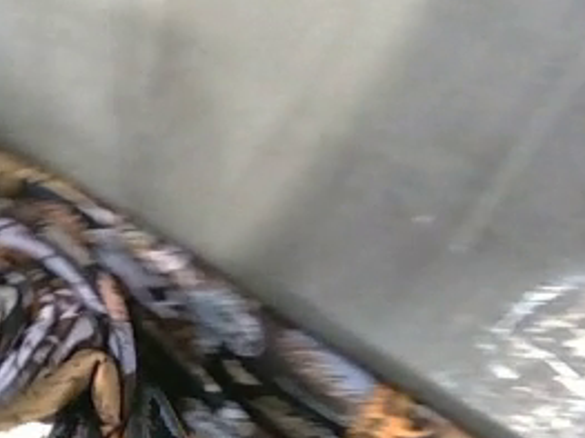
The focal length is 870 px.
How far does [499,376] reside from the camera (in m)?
0.110

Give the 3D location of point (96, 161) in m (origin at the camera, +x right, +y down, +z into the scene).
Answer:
(-0.028, -0.008, 0.125)

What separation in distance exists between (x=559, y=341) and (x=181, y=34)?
0.054 m

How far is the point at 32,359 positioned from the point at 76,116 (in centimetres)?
3.5

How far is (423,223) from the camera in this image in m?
0.100

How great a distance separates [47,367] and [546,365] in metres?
0.066

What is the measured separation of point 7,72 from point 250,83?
4.2 centimetres

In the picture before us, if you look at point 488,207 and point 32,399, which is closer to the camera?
point 488,207

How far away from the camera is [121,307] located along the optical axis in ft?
0.419

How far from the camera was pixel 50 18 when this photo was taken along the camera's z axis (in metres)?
0.110

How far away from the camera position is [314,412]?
0.127 meters

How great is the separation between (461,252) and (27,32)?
0.062 metres

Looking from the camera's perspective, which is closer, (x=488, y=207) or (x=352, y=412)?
(x=488, y=207)

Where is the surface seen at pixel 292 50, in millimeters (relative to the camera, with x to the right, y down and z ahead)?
(0, -18, 94)

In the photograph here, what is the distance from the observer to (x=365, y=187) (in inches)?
3.98

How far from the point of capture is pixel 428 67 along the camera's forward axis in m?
0.087

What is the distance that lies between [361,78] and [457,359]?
4.0 cm

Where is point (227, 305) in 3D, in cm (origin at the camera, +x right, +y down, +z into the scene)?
(-0.9, 1.2, 12.5)

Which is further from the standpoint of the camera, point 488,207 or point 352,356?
point 352,356

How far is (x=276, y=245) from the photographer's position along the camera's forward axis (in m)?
0.116

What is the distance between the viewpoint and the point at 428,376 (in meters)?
0.118
